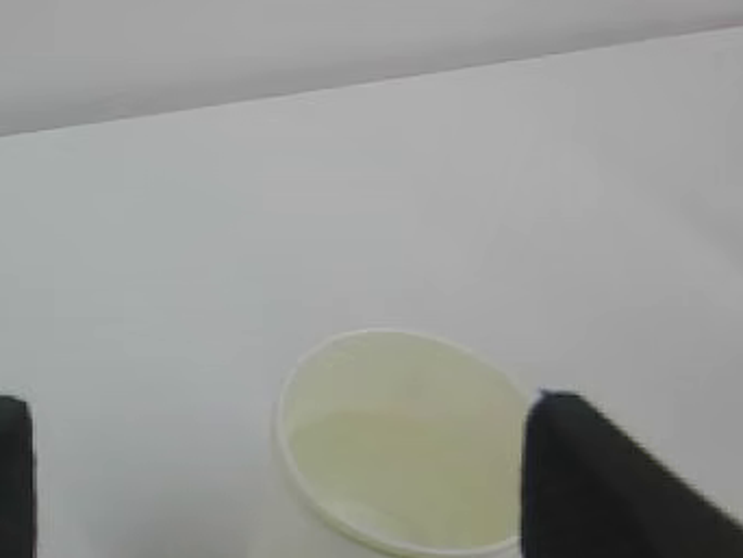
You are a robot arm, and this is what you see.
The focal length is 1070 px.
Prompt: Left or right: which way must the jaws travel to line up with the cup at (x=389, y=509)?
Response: right

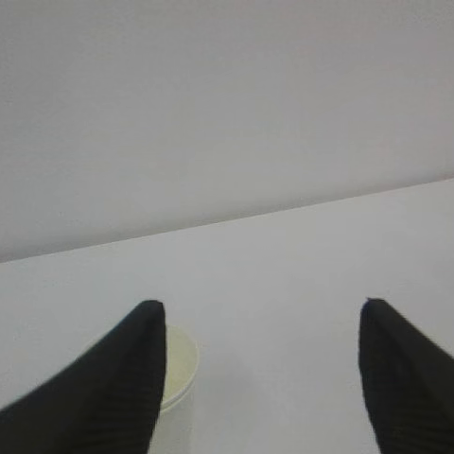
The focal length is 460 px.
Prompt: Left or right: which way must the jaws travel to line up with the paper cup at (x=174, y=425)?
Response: left

